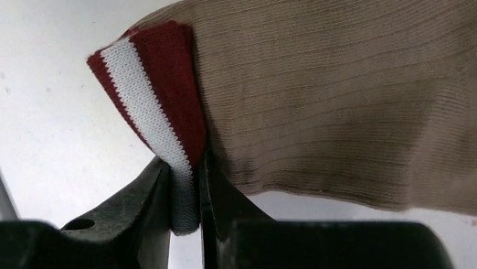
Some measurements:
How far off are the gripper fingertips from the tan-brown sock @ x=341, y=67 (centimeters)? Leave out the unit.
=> 7
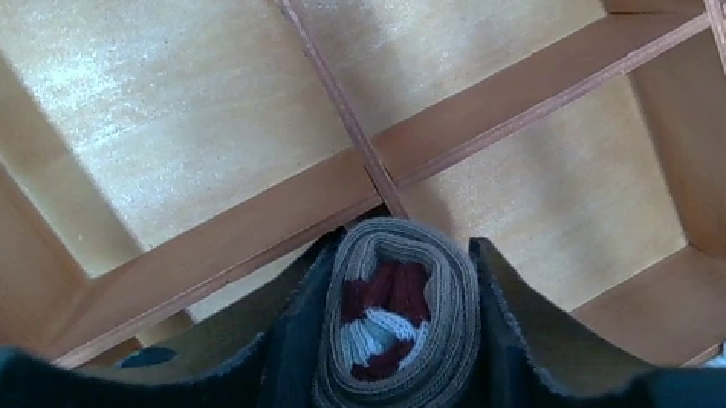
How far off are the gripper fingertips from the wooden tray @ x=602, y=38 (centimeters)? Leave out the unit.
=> 8
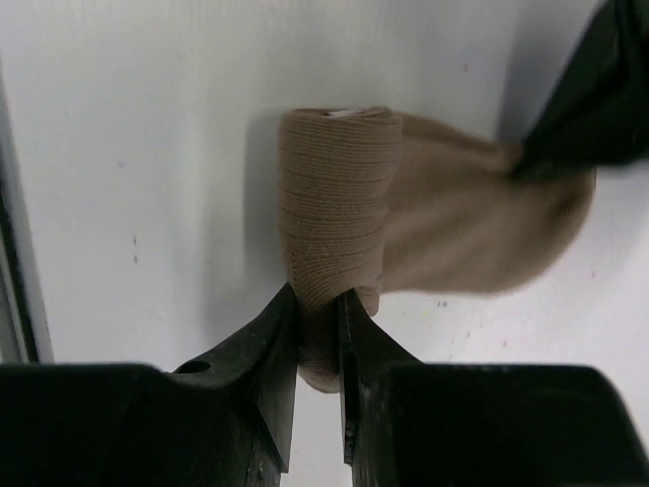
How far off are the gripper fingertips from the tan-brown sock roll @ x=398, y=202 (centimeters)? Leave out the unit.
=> 5
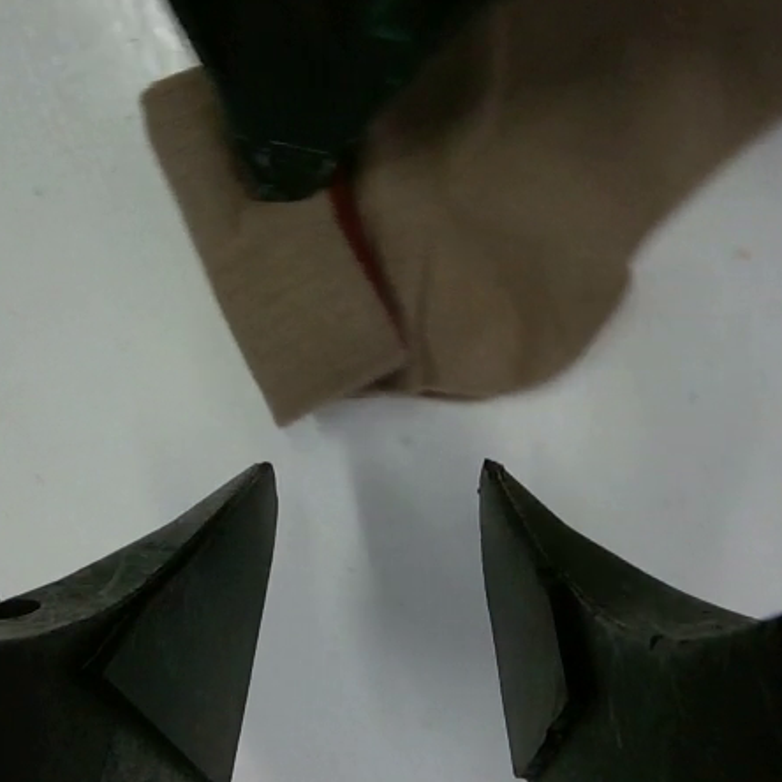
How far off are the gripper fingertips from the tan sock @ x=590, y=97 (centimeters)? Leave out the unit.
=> 11
